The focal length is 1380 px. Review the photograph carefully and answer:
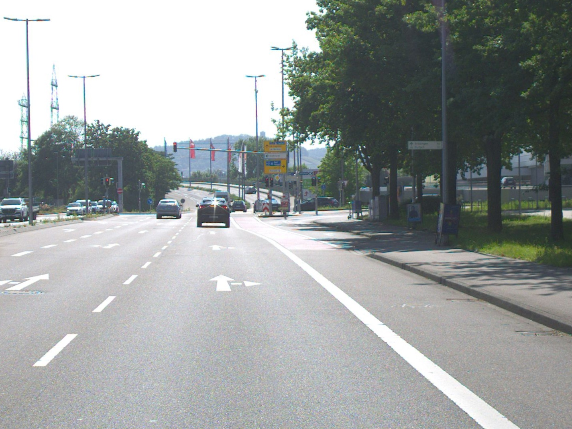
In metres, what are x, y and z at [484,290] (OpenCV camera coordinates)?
(3.16, 1.20, 21.98)

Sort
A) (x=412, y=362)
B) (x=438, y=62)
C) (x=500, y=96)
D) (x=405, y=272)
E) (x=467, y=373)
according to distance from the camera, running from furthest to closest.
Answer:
1. (x=438, y=62)
2. (x=500, y=96)
3. (x=405, y=272)
4. (x=412, y=362)
5. (x=467, y=373)

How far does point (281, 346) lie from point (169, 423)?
4995 mm

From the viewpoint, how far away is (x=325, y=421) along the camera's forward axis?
960 centimetres

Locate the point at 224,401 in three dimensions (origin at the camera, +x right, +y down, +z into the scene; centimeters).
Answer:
(-47, 142, 1050)

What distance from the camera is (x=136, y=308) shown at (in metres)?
19.2

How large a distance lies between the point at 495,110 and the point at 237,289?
24165mm

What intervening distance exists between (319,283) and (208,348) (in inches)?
416

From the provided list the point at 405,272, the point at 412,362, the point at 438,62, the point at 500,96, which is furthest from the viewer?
the point at 438,62

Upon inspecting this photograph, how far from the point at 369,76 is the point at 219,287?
2861 cm

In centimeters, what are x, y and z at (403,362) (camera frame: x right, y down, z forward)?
(112, 141, 1320)

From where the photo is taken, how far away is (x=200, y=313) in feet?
62.3

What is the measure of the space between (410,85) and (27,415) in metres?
40.9

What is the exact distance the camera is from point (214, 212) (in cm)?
7674

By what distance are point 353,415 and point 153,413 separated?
1.43 m

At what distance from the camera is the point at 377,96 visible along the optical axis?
60268mm

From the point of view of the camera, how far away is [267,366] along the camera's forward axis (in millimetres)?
12685

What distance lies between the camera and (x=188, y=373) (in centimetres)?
1215

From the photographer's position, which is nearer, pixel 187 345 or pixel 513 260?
pixel 187 345

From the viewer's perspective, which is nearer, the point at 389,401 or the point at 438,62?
the point at 389,401

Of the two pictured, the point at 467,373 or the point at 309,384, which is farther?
the point at 467,373

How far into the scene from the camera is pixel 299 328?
1636 centimetres

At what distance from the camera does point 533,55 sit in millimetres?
40699
